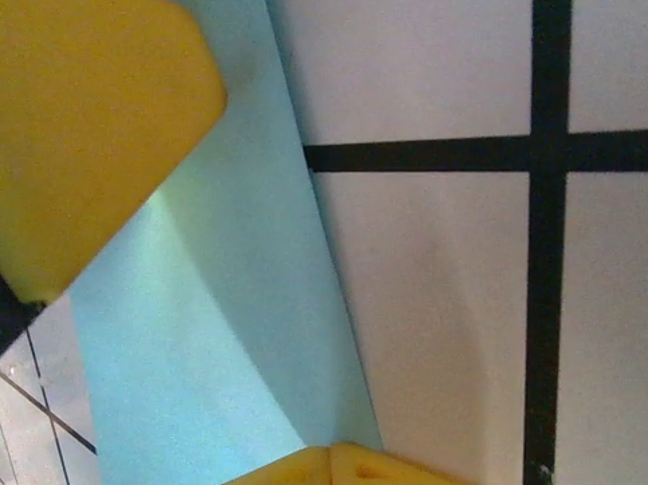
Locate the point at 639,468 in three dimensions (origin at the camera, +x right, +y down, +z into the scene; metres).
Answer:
(0.035, 0.025, 0.057)

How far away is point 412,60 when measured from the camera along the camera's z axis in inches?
2.57

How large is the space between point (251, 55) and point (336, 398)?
0.06m

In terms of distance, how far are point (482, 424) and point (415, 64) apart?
0.154 ft

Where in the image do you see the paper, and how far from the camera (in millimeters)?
[199, 355], 114 millimeters

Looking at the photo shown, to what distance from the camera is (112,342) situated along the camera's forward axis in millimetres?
137

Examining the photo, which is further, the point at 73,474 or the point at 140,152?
the point at 73,474

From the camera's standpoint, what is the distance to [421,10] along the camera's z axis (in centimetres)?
6.3

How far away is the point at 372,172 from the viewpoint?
0.07 m

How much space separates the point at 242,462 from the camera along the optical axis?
0.366ft

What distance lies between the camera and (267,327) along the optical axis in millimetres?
96

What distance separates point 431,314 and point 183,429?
0.08 metres

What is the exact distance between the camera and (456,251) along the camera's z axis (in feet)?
0.22

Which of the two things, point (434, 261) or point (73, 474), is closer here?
point (434, 261)

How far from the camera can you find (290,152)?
0.271ft

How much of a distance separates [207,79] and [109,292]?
8.4 cm

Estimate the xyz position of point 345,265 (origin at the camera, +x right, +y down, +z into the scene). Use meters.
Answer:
(0.003, 0.004, 0.080)

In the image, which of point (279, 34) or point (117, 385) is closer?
point (279, 34)
